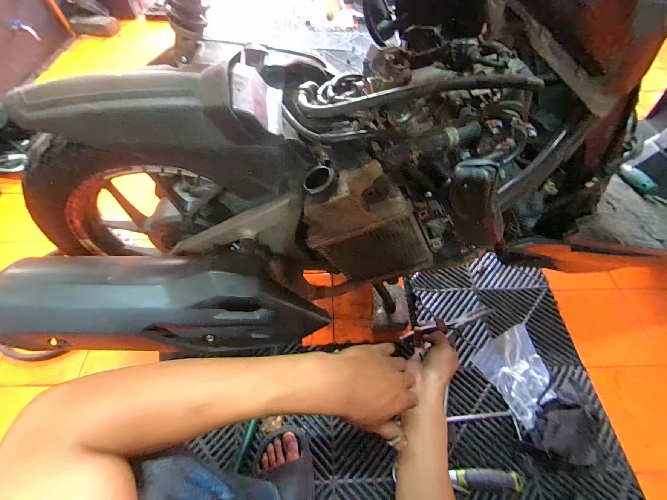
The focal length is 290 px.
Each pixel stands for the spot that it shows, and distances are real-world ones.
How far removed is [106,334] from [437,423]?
0.483 meters

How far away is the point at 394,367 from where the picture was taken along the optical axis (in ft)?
1.111

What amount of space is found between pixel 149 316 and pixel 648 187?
856 millimetres

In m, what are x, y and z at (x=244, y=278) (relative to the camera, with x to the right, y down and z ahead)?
(-0.126, 0.040, 0.407)

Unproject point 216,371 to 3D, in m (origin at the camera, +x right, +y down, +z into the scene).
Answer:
(-0.110, 0.115, 0.273)

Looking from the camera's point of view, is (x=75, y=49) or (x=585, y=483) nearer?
(x=585, y=483)

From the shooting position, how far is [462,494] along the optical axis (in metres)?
0.561

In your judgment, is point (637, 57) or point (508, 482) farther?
point (508, 482)

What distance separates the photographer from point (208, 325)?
410mm

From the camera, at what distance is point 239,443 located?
601mm

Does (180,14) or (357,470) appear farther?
(357,470)

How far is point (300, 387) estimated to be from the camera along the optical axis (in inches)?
10.95

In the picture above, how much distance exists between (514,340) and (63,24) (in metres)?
2.497

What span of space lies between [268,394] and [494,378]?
0.604 m

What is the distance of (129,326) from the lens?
39.6 centimetres

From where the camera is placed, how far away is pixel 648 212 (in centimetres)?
49.4

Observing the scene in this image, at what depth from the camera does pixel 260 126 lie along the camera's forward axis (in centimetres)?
34.8

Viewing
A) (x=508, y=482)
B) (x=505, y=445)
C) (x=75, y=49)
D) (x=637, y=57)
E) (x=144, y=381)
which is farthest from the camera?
(x=75, y=49)

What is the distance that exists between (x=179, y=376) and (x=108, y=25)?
215.6cm

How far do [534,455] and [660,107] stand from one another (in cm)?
78.4

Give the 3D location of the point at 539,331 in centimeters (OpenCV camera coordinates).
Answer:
(55.1, 21.8, 77.1)

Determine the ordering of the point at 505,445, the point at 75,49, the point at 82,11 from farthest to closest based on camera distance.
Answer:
1. the point at 82,11
2. the point at 75,49
3. the point at 505,445

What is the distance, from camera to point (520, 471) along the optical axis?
0.586 m
